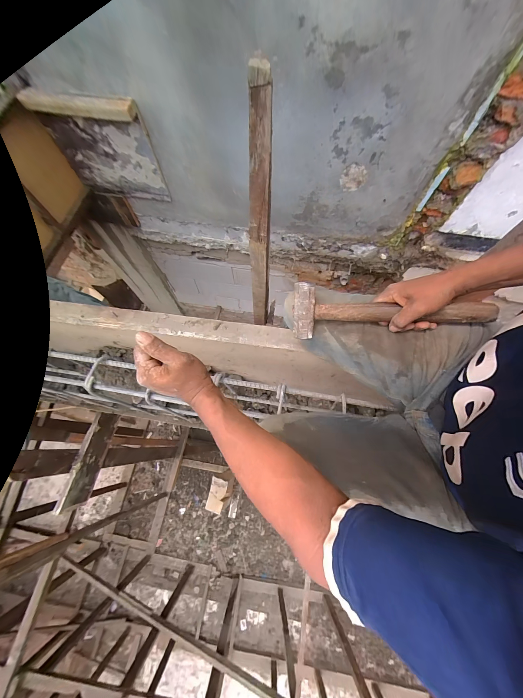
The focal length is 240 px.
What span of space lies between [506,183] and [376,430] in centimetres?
112.5

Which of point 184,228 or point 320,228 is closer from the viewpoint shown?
point 320,228

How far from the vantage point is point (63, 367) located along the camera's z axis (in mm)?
729

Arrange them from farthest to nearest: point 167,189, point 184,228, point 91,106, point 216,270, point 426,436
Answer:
point 216,270, point 184,228, point 167,189, point 91,106, point 426,436

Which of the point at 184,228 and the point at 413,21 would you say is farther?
the point at 184,228

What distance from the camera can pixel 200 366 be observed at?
1.115 feet

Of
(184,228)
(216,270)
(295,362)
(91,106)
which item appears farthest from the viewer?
(216,270)

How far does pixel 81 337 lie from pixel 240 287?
141.8 centimetres

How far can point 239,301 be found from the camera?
7.010 feet

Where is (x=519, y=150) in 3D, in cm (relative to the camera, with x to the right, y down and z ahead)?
(82.6, -63.6, 78.4)

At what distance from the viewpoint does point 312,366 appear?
0.59m

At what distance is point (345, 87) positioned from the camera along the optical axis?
0.74 meters

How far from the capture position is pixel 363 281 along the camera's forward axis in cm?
160.5

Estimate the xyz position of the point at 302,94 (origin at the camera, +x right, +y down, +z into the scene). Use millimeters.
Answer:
(131, -804, 774)

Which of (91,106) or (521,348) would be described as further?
(91,106)

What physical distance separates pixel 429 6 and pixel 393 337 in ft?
2.68

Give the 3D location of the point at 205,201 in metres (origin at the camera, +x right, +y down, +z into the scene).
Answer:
(-0.277, -0.731, 1.214)

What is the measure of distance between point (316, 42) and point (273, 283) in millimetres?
1214

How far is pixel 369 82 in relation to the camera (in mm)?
719

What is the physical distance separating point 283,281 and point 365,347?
56.99 inches

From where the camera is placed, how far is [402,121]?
79.5 centimetres

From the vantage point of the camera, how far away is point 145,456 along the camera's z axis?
4.187 feet

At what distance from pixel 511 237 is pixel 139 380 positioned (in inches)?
29.30
